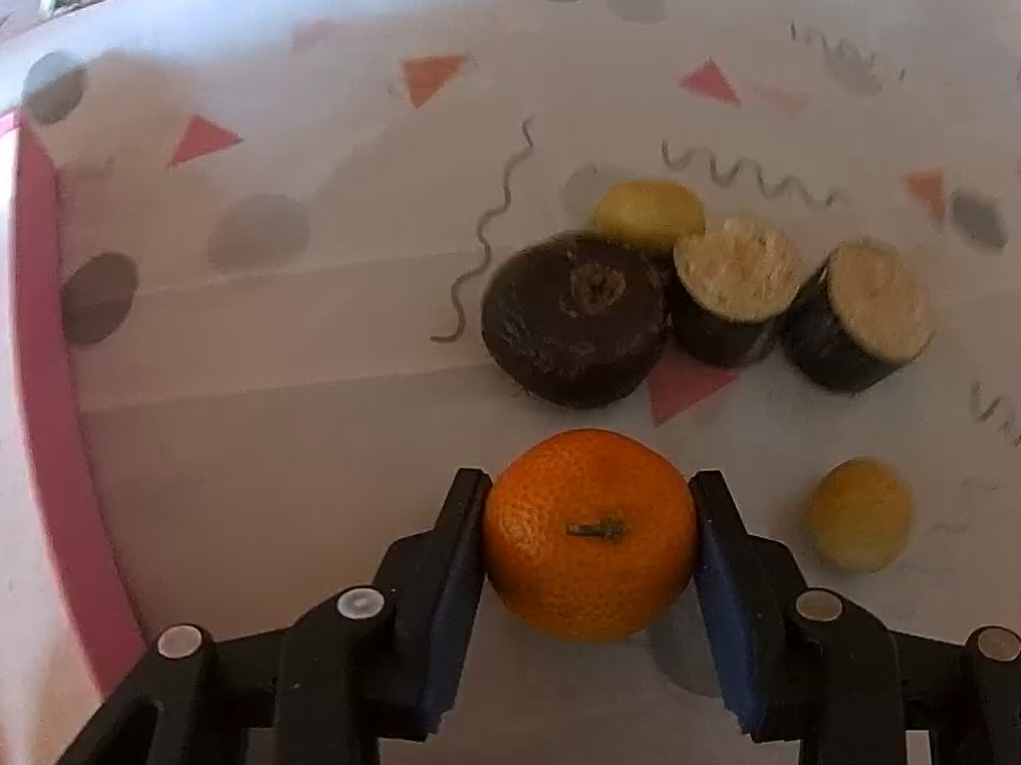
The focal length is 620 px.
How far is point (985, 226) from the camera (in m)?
0.205
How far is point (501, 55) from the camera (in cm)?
20.9
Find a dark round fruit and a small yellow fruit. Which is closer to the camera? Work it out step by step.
Dark round fruit: pixel (572, 316), depth: about 13.4 cm
Small yellow fruit: pixel (650, 216), depth: about 15.4 cm
Compare the depths: 13.4 < 15.4
Closer: dark round fruit
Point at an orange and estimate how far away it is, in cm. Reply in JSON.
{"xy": [589, 534], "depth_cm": 9.3}
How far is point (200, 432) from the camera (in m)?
0.125
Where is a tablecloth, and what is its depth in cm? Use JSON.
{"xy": [793, 45], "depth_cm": 24.3}
